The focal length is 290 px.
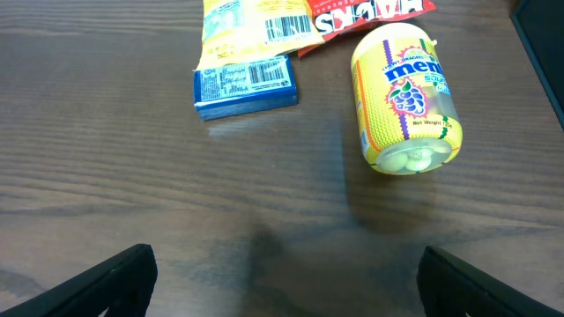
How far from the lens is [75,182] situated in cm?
21.2

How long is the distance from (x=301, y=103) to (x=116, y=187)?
0.153 m

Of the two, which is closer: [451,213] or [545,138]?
[451,213]

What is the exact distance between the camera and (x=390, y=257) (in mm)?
171

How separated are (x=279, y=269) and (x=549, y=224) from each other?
16.6cm

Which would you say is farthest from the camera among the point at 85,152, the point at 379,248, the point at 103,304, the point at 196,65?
the point at 196,65

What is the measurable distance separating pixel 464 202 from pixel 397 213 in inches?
1.75

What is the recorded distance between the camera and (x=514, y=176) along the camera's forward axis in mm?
189

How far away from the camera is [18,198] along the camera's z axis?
0.209 metres

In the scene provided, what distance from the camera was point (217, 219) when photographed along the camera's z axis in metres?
0.190

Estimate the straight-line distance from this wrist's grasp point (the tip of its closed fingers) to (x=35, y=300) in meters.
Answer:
0.063

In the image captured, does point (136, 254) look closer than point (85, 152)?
Yes

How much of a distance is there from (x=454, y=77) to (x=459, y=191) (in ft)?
0.337

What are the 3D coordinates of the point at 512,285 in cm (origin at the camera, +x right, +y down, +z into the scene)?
(12.8, 7.1, 15.9)

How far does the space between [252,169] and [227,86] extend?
0.066 m

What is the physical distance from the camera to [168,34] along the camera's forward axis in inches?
11.27

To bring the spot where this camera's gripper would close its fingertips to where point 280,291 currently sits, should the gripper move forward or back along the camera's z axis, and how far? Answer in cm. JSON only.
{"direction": "forward", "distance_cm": 7.1}

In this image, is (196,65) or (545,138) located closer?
(545,138)

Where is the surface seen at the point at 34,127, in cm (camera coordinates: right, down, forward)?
(-21.3, -2.7, 24.1)

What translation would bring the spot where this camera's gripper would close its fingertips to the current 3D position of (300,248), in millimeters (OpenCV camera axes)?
(10, 22, 82)

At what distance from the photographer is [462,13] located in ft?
0.888

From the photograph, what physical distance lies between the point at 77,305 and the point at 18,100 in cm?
28.8

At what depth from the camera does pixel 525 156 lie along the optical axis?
0.641ft

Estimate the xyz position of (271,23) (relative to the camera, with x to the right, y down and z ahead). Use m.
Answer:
(-0.010, -0.111, 0.233)

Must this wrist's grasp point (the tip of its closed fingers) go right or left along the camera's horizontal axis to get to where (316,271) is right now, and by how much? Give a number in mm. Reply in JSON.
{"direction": "right", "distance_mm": 20}

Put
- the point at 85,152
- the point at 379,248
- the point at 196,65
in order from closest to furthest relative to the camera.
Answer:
the point at 379,248
the point at 85,152
the point at 196,65

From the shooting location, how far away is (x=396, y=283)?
0.164 metres
